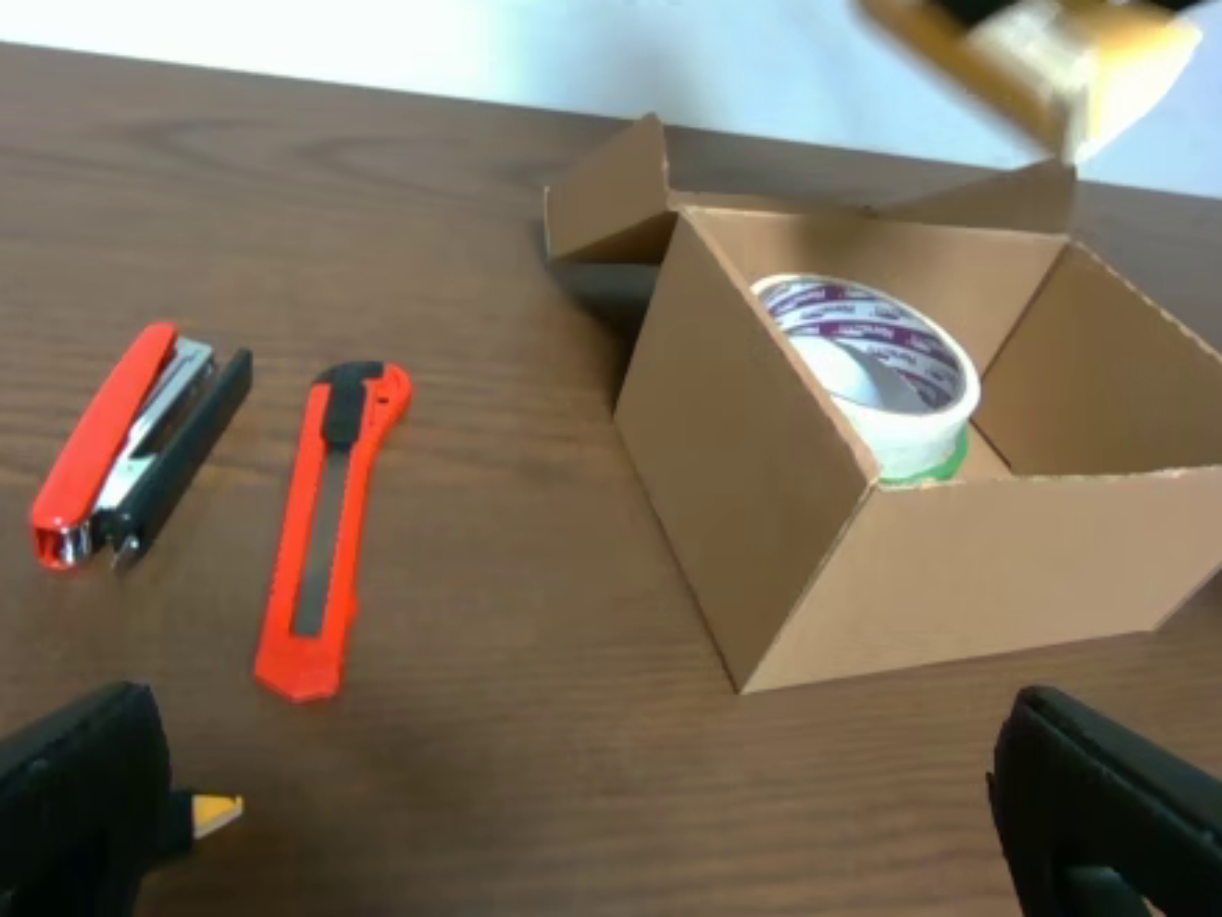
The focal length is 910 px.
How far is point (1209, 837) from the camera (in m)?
0.07
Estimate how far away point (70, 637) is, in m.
0.25
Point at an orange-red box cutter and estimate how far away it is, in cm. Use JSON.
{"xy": [359, 398], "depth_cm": 33.8}
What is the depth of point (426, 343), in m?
0.39
